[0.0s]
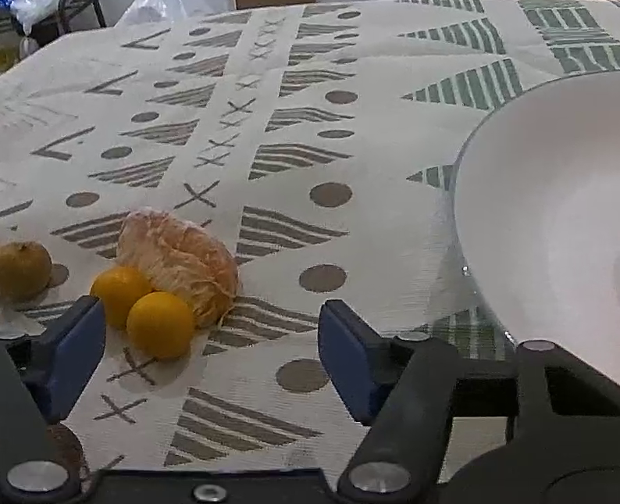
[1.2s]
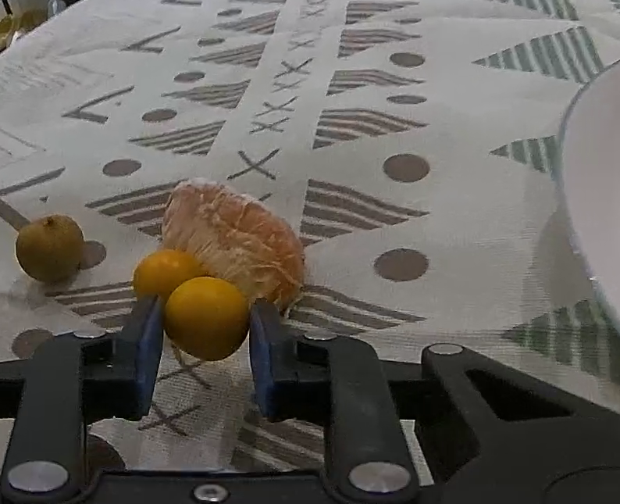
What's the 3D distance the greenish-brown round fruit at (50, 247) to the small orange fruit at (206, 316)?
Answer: Roughly 0.111 m.
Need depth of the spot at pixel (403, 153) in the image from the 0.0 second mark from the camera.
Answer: Roughly 0.279 m.
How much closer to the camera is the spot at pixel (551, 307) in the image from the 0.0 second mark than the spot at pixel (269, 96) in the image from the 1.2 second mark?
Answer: 0.093 m.
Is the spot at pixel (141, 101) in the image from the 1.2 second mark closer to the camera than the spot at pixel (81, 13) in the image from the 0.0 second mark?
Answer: Yes.
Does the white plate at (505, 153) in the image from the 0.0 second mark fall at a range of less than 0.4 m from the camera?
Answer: Yes.
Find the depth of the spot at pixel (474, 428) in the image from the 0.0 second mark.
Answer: Roughly 0.160 m.
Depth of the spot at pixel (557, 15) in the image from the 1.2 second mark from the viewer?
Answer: Roughly 0.312 m.
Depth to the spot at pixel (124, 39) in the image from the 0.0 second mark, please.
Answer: Roughly 0.479 m.
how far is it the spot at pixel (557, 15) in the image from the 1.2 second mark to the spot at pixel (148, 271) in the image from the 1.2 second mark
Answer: Roughly 0.280 m.
